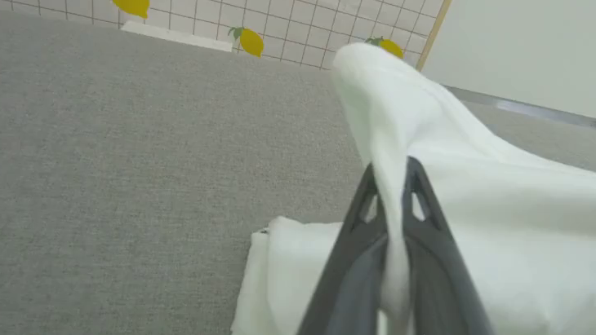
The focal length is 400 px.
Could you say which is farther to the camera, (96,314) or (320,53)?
(320,53)

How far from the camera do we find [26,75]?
1.154 feet

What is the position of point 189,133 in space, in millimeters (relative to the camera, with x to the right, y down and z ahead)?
(-83, -27, 334)

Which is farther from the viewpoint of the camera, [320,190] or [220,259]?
[320,190]

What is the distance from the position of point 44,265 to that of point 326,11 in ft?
2.734

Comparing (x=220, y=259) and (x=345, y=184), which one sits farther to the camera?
(x=345, y=184)

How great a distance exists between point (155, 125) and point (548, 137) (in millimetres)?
475

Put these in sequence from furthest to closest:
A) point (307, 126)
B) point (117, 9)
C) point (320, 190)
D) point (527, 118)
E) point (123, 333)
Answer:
point (117, 9) → point (527, 118) → point (307, 126) → point (320, 190) → point (123, 333)

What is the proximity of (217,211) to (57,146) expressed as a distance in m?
0.116

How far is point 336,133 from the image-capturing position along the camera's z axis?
1.234ft

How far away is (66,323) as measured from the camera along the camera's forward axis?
0.708 ft

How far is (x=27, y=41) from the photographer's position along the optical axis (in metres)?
0.391

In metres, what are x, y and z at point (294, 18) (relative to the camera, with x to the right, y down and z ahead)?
(-0.009, -0.350, 0.942)

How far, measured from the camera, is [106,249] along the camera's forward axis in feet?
0.811

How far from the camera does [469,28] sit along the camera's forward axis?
1.134 metres

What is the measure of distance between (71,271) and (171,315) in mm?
57

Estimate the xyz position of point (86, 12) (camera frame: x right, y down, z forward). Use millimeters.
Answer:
(-445, -333, 928)

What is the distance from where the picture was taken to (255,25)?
0.953 m

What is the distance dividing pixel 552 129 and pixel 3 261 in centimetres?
60.3

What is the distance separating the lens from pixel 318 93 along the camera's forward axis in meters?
0.430

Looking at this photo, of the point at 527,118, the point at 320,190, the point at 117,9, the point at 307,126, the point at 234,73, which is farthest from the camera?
the point at 117,9

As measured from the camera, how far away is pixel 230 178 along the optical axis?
30.4 cm

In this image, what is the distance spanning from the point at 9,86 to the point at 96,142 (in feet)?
0.300
